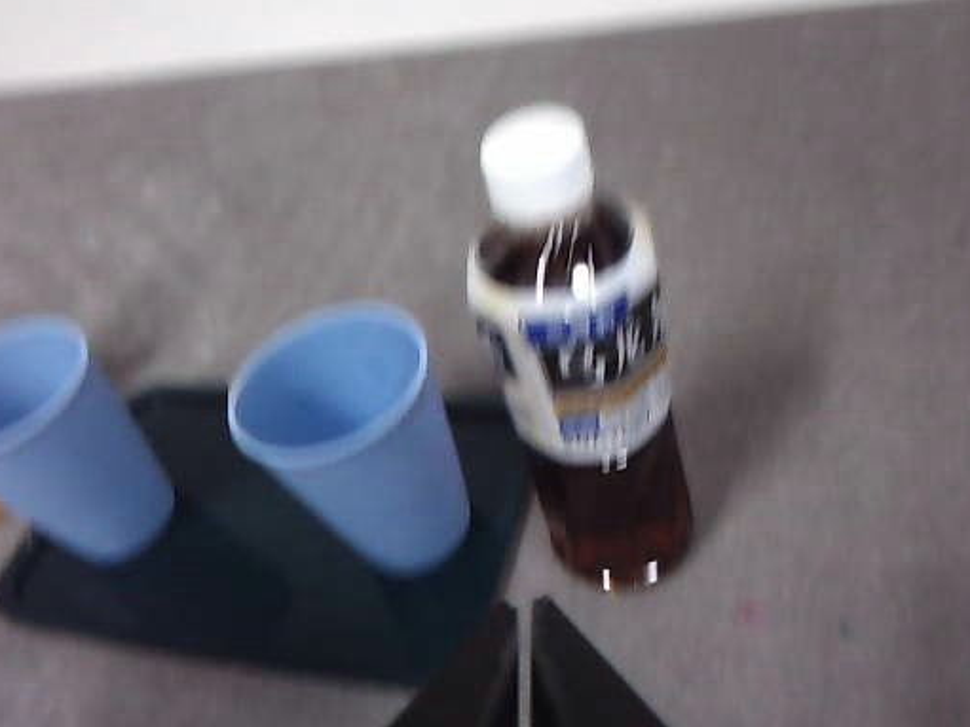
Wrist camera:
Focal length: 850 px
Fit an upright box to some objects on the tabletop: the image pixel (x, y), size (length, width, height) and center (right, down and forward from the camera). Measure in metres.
1. dark brown bottle: [564, 293], [0.053, 0.047, 0.204], [0.039, 0.017, 0.306] m

